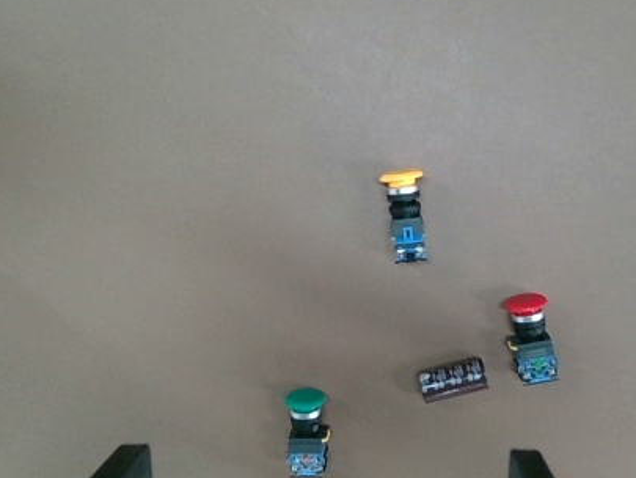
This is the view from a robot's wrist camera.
**Question:** Please say if the green button near x=307, y=431 is on the left or right of the tool.
**Answer:** Left

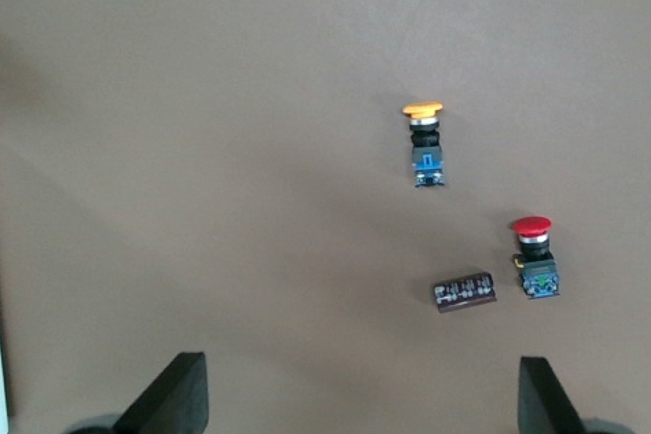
**Question:** Please say if the red-capped button near x=534, y=257 is on the left or right of the tool.
**Answer:** Right

